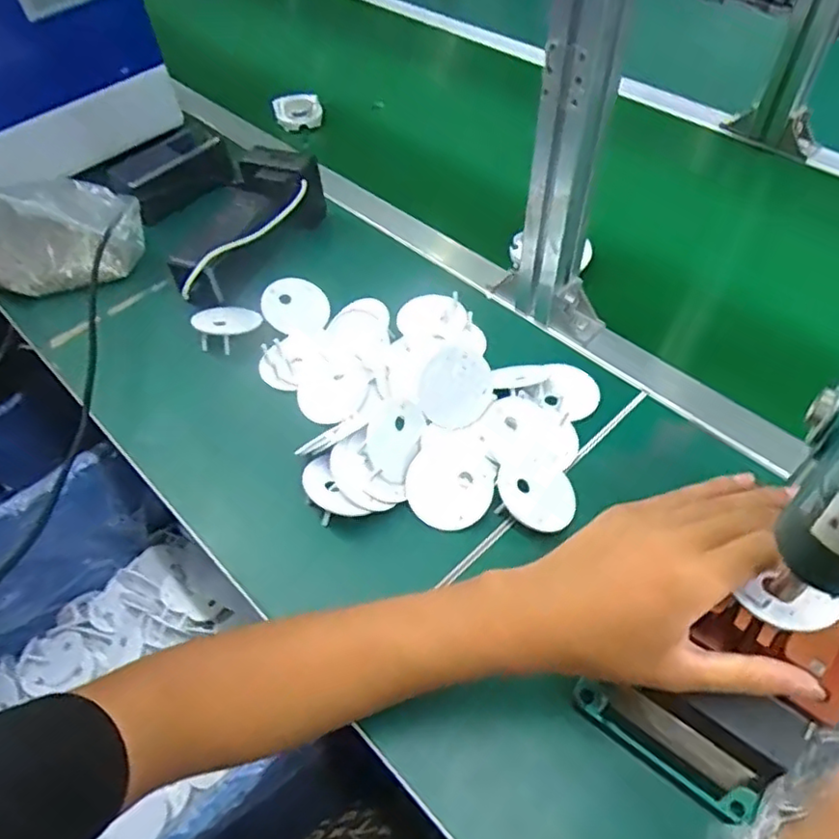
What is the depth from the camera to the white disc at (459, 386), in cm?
50.3
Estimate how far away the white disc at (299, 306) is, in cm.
60.7
